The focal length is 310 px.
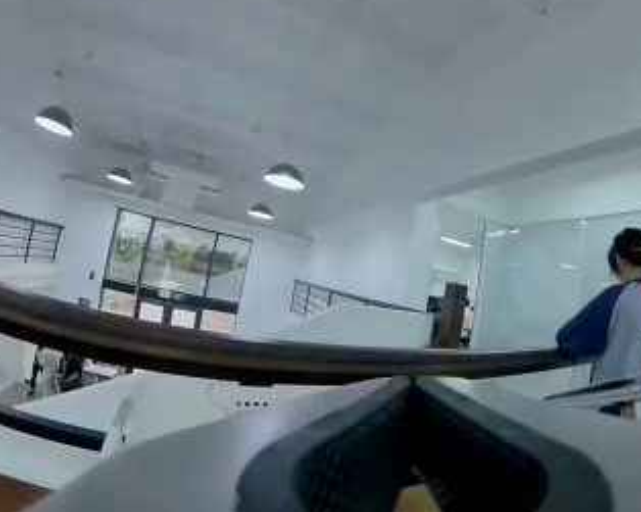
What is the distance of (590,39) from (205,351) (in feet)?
8.50

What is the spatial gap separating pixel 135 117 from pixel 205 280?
347.9 cm

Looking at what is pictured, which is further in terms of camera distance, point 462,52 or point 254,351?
point 462,52

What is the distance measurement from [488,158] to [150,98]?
5.26 meters

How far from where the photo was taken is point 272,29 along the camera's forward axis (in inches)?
117.14

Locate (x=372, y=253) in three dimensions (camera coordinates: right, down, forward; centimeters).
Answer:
(73.6, -2.5, 440.8)

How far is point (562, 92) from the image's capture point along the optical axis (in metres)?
1.47

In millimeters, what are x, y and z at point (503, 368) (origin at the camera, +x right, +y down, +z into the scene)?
(497, 333, 749)

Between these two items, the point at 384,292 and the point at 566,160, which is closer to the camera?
the point at 566,160

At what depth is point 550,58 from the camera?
157.0 centimetres

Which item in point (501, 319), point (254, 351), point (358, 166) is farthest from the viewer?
point (358, 166)

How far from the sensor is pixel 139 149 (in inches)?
242.97

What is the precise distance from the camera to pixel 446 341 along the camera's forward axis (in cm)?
236.0

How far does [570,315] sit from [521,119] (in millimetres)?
2487

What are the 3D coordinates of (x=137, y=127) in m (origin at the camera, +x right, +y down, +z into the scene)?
(-3.698, -2.399, 5.694)

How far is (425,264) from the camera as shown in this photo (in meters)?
3.54

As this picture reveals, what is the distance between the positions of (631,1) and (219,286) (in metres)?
7.44

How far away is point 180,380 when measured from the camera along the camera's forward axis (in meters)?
0.53

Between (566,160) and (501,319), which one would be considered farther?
(501,319)

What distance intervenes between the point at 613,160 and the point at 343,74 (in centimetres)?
342.8

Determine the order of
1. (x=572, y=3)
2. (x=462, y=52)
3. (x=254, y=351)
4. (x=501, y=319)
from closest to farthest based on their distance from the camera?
(x=254, y=351)
(x=572, y=3)
(x=462, y=52)
(x=501, y=319)

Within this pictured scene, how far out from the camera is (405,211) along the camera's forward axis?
3780 mm

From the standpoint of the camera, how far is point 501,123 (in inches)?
79.71
